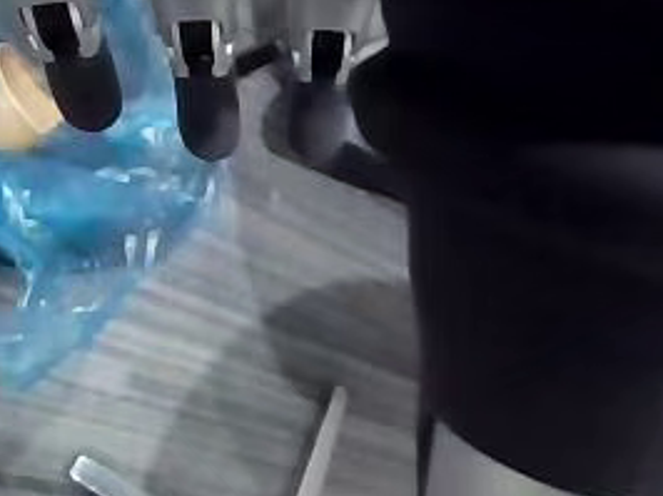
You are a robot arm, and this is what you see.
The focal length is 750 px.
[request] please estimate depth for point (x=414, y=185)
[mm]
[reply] 70
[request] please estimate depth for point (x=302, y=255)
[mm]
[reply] 846
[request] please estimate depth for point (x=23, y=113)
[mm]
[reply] 549
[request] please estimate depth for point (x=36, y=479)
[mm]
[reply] 652
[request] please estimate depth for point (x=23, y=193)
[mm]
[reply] 464
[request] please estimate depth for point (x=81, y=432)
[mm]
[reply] 678
